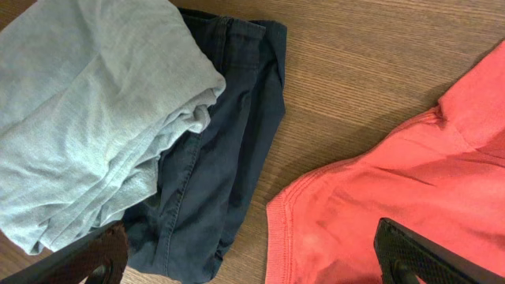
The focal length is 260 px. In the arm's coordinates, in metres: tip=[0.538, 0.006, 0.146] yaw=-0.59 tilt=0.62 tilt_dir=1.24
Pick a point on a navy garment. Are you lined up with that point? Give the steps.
Navy garment: at (183, 224)
Where the gripper would land if lowered vertically: (279, 201)
Gap right in the image ≈ -0.075 m
Gap up in the image ≈ -0.018 m
Image right, in the arm's axes = (cos(yaw), sin(yaw)) = (cos(-0.59), sin(-0.59)) = (0.831, -0.556)
Image up, in the arm's axes = (-sin(yaw), cos(yaw)) = (0.556, 0.831)
Move = gap right * image right + gap up * image up = -0.075 * (0.831, -0.556) + (-0.018) * (0.556, 0.831) = (-0.072, 0.027) m
Goal = tip + move = (0.538, 0.006) + (-0.072, 0.027) = (0.466, 0.033) m
Length of the move = sqrt((-0.072)^2 + 0.027^2) = 0.077 m
Lined up (within 0.02 m)? 0.077 >= 0.02, so no
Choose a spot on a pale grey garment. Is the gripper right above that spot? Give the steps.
Pale grey garment: at (113, 83)
Where the gripper would land if lowered vertically: (279, 201)
Gap right in the image ≈ -0.111 m
Gap up in the image ≈ 0.085 m
Image right, in the arm's axes = (cos(yaw), sin(yaw)) = (cos(-0.59), sin(-0.59)) = (0.831, -0.556)
Image up, in the arm's axes = (-sin(yaw), cos(yaw)) = (0.556, 0.831)
Move = gap right * image right + gap up * image up = -0.111 * (0.831, -0.556) + 0.085 * (0.556, 0.831) = (-0.045, 0.132) m
Goal = tip + move = (0.538, 0.006) + (-0.045, 0.132) = (0.493, 0.138) m
Length of the move = sqrt((-0.045)^2 + 0.132^2) = 0.139 m
Lined up (within 0.02 m)? 0.139 >= 0.02, so no
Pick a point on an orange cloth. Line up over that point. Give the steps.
Orange cloth: at (424, 181)
Where the gripper would land if lowered vertically: (279, 201)
Gap right in the image ≈ 0.121 m
Gap up in the image ≈ 0.019 m
Image right, in the arm's axes = (cos(yaw), sin(yaw)) = (cos(-0.59), sin(-0.59)) = (0.831, -0.556)
Image up, in the arm's axes = (-sin(yaw), cos(yaw)) = (0.556, 0.831)
Move = gap right * image right + gap up * image up = 0.121 * (0.831, -0.556) + 0.019 * (0.556, 0.831) = (0.111, -0.051) m
Goal = tip + move = (0.538, 0.006) + (0.111, -0.051) = (0.649, -0.045) m
Length of the move = sqrt(0.111^2 + (-0.051)^2) = 0.122 m
Lined up already (within 0.02 m)? 0.122 >= 0.02, so no
